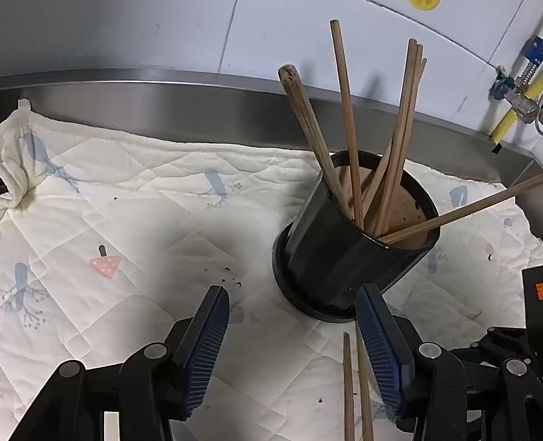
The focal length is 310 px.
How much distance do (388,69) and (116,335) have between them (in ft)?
1.20

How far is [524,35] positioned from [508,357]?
1.351ft

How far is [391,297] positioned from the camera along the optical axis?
0.29m

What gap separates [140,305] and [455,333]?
0.32 metres

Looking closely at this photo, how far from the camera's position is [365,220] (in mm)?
259

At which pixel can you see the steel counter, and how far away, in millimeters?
[172,98], 245 millimeters

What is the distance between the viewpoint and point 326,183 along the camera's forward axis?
0.619 ft

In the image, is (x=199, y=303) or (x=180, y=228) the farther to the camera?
(x=180, y=228)

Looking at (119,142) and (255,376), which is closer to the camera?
(255,376)

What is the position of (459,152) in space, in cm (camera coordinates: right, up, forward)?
(28.2, 10.2, 39.7)

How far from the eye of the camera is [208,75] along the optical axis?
0.26 metres

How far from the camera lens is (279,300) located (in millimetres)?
263

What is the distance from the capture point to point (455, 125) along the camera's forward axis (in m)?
0.37

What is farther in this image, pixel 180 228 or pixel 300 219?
pixel 180 228

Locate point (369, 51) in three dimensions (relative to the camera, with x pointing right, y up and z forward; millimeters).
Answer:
(99, 175, 274)

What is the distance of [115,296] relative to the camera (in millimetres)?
222

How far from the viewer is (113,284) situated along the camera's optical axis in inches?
8.94
